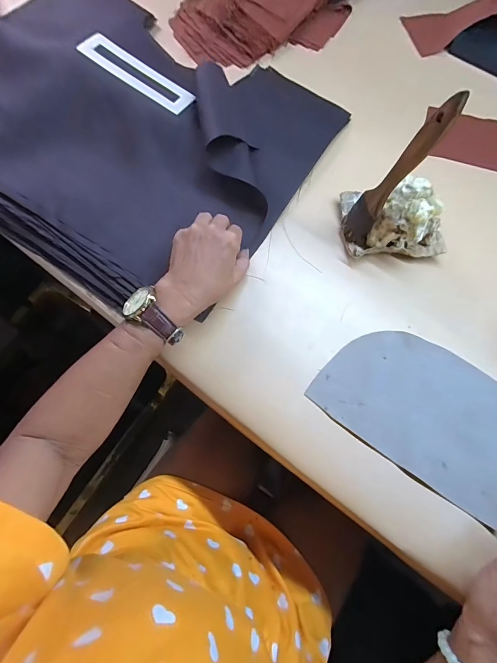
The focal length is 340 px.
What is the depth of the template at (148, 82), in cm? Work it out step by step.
Opposite edges: (84, 40), (187, 107)
Real size across the view ≈ 15.6 cm
Apparent size = √((187 − 84)² + (107 − 40)²) = 123 px
Distance from the camera = focal length × real size ÷ apparent size = 340 × 15.6 ÷ 123 = 43.1 cm
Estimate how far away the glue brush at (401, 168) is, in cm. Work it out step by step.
Opposite edges: (456, 93), (349, 243)
Real size across the view ≈ 18.7 cm
Apparent size = √((456 − 349)² + (243 − 93)²) = 184 px
Distance from the camera = focal length × real size ÷ apparent size = 340 × 18.7 ÷ 184 = 34.6 cm
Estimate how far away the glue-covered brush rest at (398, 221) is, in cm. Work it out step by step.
Opposite edges: (338, 209), (443, 209)
Real size across the view ≈ 12.1 cm
Apparent size = 443 − 338 = 105 px
Distance from the camera = focal length × real size ÷ apparent size = 340 × 12.1 ÷ 105 = 39.2 cm
